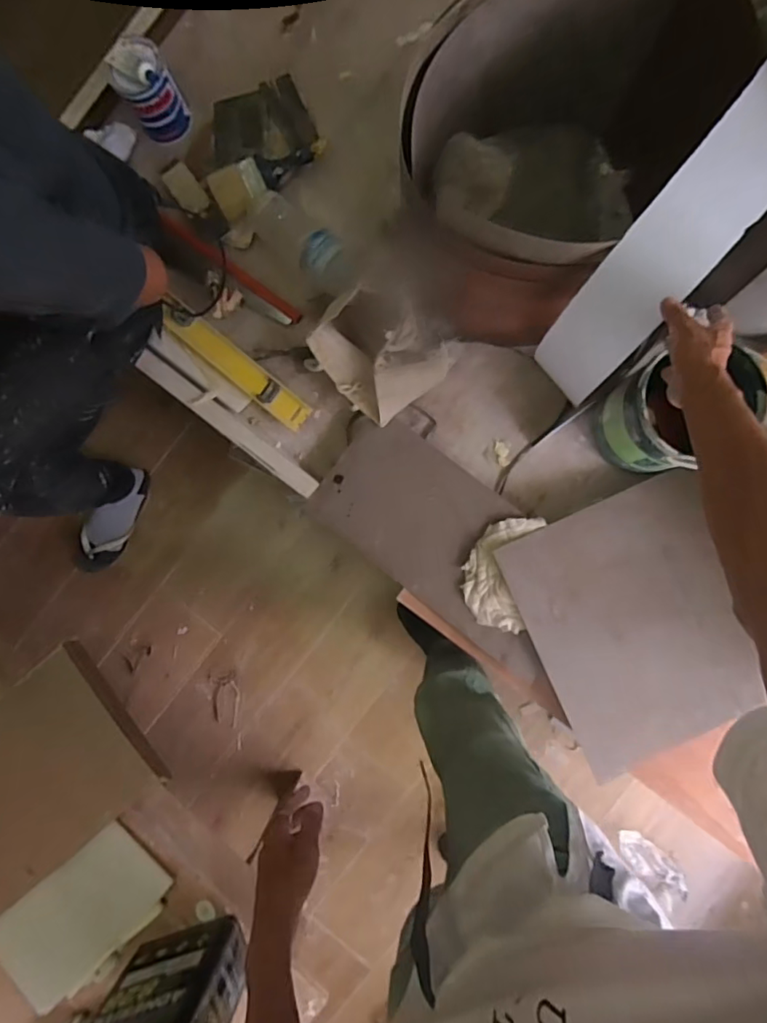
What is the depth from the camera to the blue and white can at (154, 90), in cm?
93.5
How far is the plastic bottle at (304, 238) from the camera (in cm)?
95.1
